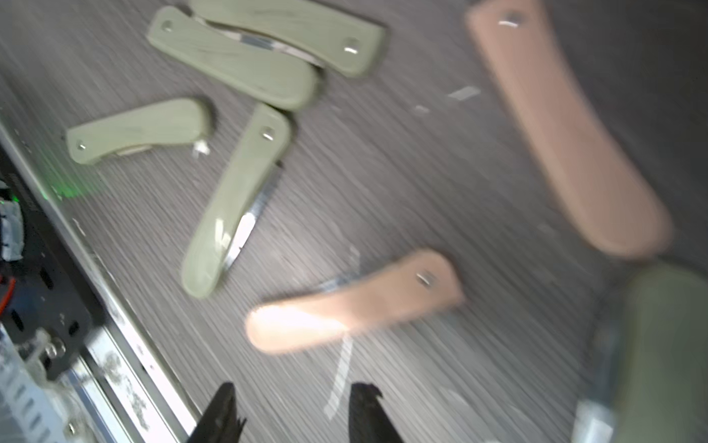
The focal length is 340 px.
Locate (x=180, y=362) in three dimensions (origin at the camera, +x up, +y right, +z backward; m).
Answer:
(-0.075, -0.099, -0.183)

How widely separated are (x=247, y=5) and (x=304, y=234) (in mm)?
105

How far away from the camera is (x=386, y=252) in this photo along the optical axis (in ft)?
0.51

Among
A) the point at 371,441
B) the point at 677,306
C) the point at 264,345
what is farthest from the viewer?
the point at 264,345

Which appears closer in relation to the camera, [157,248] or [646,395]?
[646,395]

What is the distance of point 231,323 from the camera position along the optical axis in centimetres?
17.4

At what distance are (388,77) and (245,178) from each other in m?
0.08

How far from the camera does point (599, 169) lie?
5.37 inches

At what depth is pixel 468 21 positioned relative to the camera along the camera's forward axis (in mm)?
140

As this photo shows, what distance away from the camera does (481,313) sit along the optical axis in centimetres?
14.8

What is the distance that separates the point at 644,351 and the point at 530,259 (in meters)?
0.04

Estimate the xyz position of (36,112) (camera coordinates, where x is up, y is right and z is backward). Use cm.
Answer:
(6.7, -21.0, -19.2)

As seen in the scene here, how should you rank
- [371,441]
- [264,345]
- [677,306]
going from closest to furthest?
[371,441] < [677,306] < [264,345]

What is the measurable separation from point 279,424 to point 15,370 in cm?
19.5

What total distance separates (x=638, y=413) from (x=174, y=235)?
0.21 meters

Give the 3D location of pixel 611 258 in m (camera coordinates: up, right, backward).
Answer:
(-0.012, 0.090, -0.138)

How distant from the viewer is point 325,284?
16.1 centimetres

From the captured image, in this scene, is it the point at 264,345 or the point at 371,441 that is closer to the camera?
the point at 371,441

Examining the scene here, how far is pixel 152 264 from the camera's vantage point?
0.596ft

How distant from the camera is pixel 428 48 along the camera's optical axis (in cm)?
14.4

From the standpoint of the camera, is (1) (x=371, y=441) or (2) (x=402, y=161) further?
(2) (x=402, y=161)

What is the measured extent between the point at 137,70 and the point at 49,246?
0.378ft

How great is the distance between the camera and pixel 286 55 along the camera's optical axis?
14.8 cm
